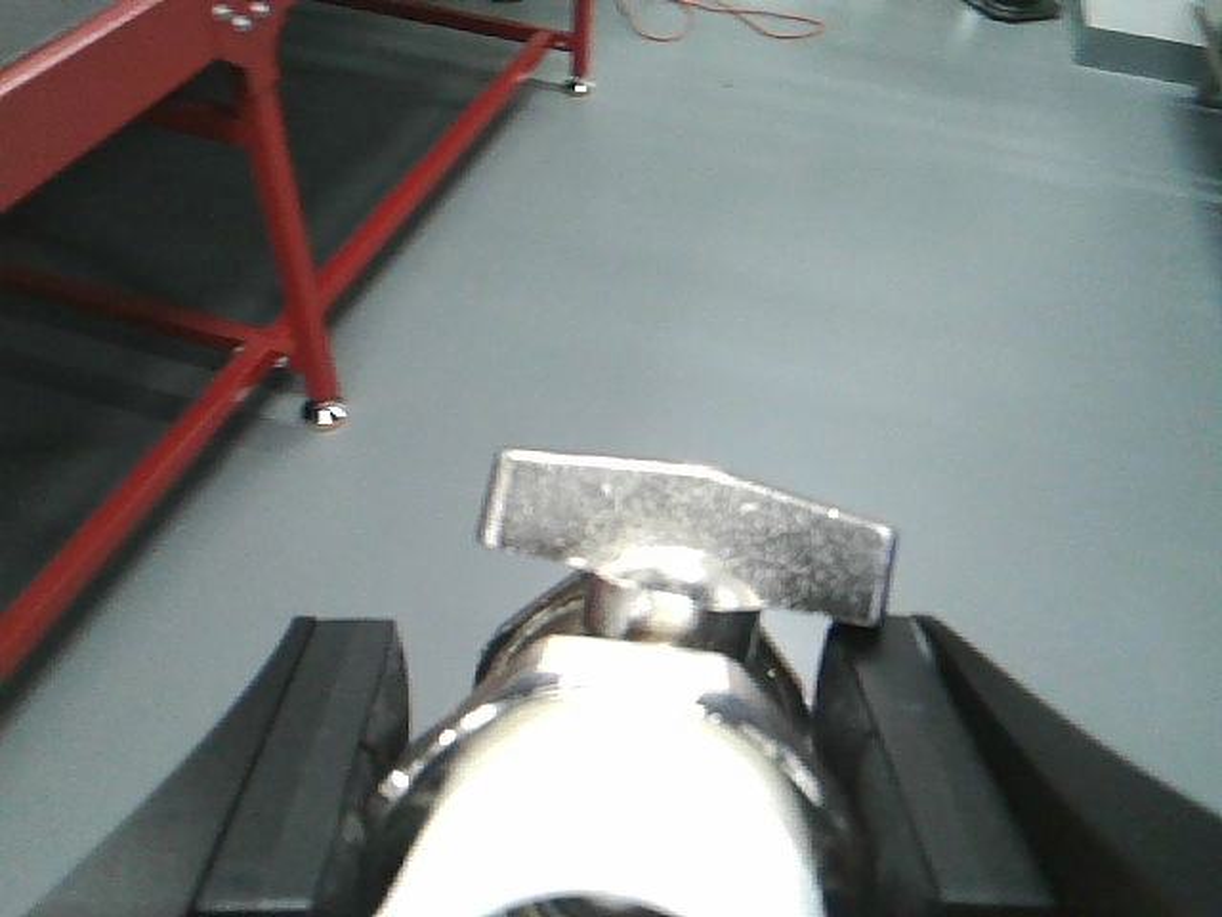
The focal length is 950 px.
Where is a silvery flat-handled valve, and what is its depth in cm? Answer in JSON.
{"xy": [673, 535], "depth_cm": 11.4}
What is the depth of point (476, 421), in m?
1.675
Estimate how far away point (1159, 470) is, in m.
1.701
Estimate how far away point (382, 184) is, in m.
2.175
